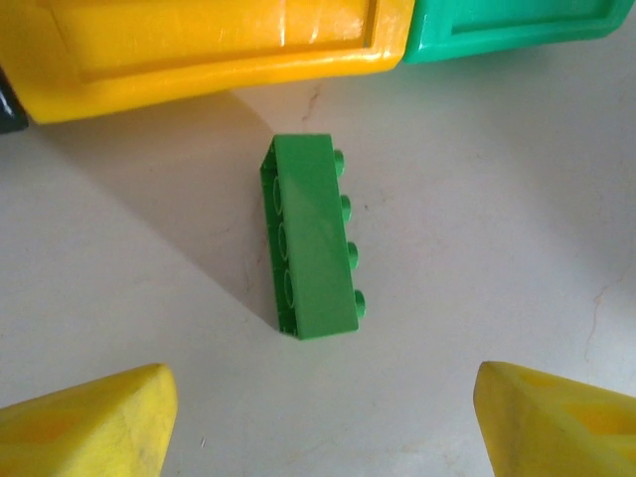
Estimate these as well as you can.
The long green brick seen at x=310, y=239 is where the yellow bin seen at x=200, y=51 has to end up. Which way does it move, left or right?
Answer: Right
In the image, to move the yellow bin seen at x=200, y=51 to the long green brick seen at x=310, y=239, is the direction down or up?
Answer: Down
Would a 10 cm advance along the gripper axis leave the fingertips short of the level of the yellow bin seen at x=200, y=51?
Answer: No
